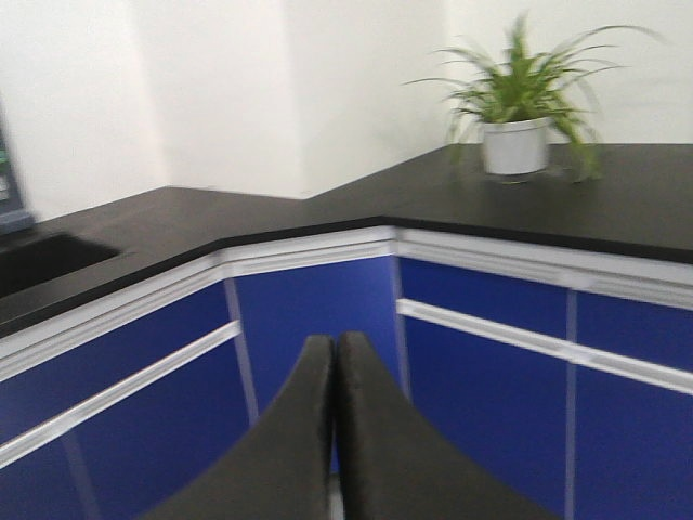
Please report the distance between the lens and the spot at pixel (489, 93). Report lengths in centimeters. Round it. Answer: 127 centimeters from the camera.
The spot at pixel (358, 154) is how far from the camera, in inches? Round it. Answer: It's about 59 inches away.
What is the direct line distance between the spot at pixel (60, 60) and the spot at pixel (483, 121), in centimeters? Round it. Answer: roughly 119 centimeters
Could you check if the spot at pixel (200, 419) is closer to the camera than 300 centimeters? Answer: yes
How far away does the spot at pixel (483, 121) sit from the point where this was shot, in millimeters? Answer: Maybe 1288 millimeters.
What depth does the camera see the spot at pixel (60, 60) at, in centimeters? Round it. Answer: 154 centimeters or so.
